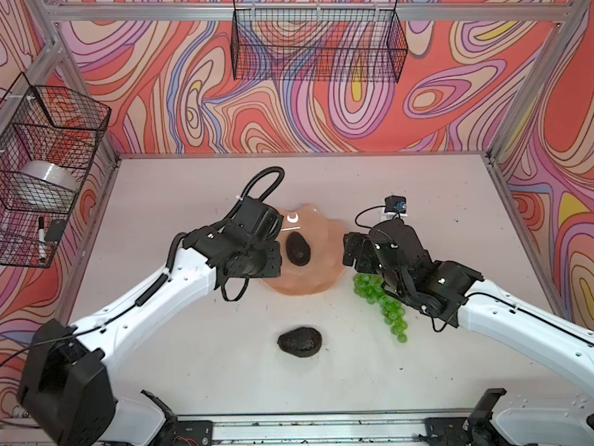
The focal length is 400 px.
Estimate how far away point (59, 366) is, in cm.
45.9
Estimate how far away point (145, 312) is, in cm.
46.9
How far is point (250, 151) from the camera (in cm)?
127.4
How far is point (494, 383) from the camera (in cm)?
85.0
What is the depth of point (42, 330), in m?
0.430
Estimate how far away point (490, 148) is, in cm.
126.8
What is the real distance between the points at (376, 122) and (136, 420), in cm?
96.2
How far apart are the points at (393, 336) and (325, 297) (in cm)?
17.1
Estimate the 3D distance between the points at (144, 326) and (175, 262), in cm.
9.3
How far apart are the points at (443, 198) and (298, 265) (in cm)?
47.5
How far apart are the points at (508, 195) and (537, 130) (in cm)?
22.0
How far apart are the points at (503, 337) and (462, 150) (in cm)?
88.3
